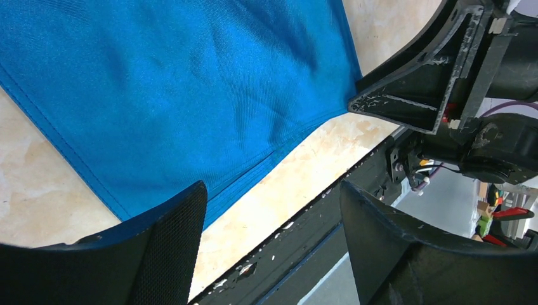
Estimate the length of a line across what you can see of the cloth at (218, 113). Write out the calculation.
Actual size ≈ 26.3 cm
Edges: (26, 113), (342, 113)
Size in pixels = 342 - 26 = 316 px
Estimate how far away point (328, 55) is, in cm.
27.4
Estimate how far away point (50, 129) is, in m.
0.160
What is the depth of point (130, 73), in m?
0.178
